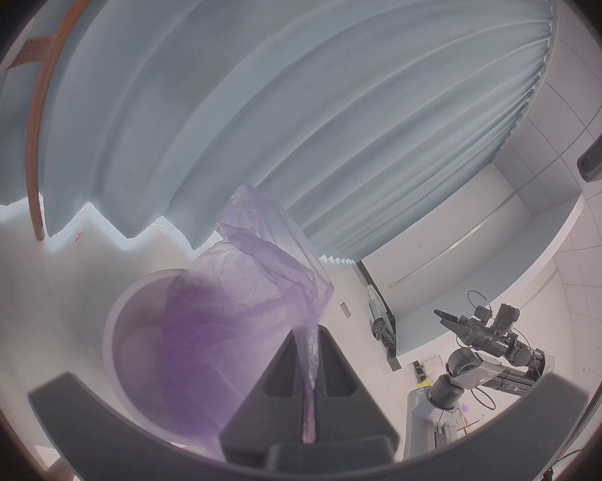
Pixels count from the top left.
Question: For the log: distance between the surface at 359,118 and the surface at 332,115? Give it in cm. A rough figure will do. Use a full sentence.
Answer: The distance separating the surface at 359,118 and the surface at 332,115 is roughly 15 cm.

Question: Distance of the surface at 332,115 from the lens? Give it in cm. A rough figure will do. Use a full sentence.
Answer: The surface at 332,115 has a depth from the camera of 32 cm.

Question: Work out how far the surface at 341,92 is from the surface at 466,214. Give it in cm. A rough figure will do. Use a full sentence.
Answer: Measured in 3D, the distance from the surface at 341,92 to the surface at 466,214 is 257 cm.

